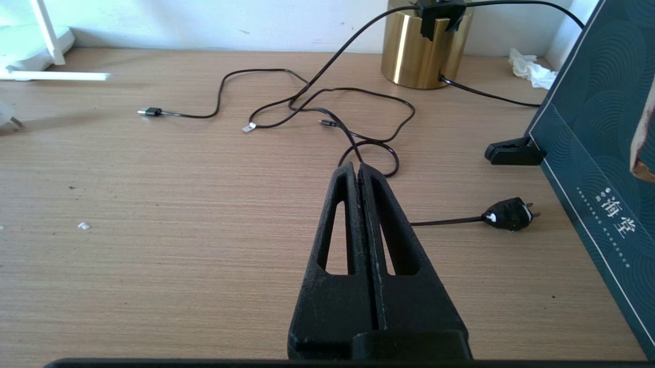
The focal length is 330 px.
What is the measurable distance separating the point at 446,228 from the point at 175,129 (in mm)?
365

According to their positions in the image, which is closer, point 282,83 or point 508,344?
point 508,344

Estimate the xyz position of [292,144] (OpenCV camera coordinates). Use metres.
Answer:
(-0.049, -0.052, 0.426)

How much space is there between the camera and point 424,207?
14.34 inches

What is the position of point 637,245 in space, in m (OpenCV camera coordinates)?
(0.258, 0.052, 0.276)

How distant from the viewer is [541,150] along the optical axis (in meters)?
0.419

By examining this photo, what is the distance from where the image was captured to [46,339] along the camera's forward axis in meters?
0.255

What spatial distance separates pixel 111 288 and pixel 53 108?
0.341m

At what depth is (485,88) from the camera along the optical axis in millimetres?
526

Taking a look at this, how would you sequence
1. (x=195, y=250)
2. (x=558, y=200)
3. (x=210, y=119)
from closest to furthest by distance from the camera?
(x=195, y=250) → (x=558, y=200) → (x=210, y=119)

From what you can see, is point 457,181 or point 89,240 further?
point 457,181

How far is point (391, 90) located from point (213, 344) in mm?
422

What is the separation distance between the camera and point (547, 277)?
309mm

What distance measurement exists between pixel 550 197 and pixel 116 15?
71.0 centimetres

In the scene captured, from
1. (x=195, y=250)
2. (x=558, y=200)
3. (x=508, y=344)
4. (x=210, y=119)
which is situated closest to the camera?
(x=508, y=344)

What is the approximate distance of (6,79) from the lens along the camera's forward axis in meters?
0.514

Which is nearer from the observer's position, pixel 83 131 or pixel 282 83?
pixel 83 131

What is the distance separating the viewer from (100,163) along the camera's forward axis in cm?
39.6

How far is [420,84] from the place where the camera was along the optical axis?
51.3 centimetres

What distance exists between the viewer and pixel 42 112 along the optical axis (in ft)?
1.511

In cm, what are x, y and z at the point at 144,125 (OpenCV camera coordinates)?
(-25.3, -7.9, 44.5)

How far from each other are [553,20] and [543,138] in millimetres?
287

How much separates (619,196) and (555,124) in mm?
125
